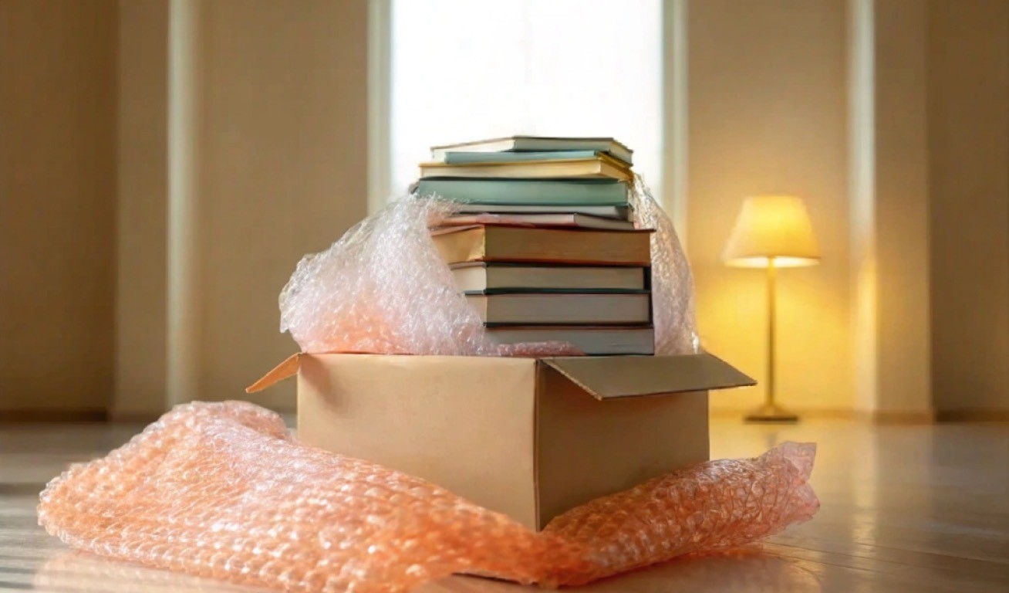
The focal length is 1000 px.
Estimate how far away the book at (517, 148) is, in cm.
120.1
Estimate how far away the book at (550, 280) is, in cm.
111.0
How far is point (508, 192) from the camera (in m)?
1.16
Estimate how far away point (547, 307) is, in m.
1.10
